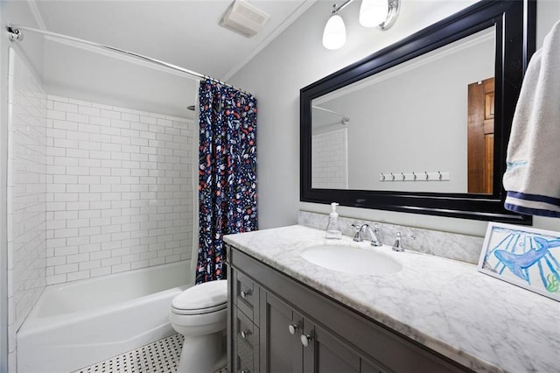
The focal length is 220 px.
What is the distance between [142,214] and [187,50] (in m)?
1.71

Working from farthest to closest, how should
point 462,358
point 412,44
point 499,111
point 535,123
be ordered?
point 412,44 > point 499,111 > point 535,123 > point 462,358

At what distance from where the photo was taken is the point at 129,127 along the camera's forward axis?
2.30m

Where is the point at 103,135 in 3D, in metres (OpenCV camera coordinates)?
(-1.71, -0.50, 2.17)

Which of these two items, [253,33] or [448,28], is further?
[253,33]

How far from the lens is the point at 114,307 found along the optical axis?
1575 mm

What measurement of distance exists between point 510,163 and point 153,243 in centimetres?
280

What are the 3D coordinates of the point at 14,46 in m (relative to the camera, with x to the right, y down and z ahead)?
(-1.62, -0.85, 1.37)

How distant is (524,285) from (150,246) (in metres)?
2.77

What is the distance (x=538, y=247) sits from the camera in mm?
631

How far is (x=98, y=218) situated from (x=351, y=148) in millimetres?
2383

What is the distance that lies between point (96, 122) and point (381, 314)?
8.96ft

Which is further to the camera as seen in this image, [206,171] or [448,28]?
[206,171]

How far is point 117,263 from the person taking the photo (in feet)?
7.32

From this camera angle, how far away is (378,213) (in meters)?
1.17

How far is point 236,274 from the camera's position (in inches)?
46.1

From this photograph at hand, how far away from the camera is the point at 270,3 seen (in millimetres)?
1556

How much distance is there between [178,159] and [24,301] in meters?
1.62

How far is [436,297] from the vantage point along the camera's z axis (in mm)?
588

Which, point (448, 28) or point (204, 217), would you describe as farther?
point (204, 217)

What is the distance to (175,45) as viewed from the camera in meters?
2.03

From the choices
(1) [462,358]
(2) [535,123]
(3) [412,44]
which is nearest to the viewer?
(1) [462,358]

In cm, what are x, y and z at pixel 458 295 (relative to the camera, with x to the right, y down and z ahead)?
(48, 29, 60)
